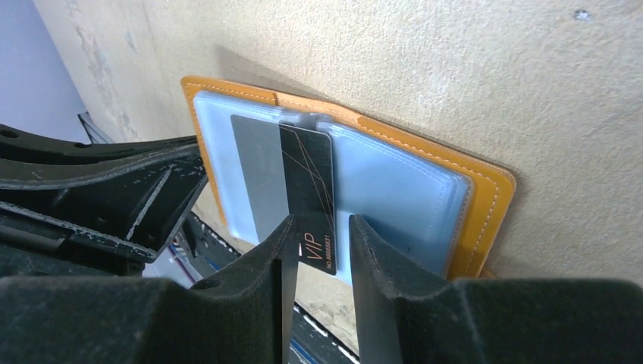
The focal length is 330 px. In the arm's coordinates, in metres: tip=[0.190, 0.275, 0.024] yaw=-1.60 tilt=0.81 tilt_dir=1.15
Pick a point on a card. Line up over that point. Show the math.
Card: pixel (310, 177)
Going straight down, the gripper lands at: (330, 216)
Gap right in the image ≈ -0.010 m
Gap up in the image ≈ 0.018 m
Image right, in the arm's axes = (cos(yaw), sin(yaw)) = (cos(-1.60), sin(-1.60)) = (-0.029, -1.000)
Image up, in the arm's axes = (-sin(yaw), cos(yaw)) = (1.000, -0.029)
Move = gap right · image right + gap up · image up = -0.010 · (-0.029, -1.000) + 0.018 · (1.000, -0.029) = (0.018, 0.009) m
New position = tip + move = (0.190, 0.275) + (0.018, 0.009) = (0.208, 0.284) m
Length of the move = √(0.018² + 0.009²) = 0.02012 m
Already lined up (within 0.02 m)? 0.02012 ≥ 0.02, so no
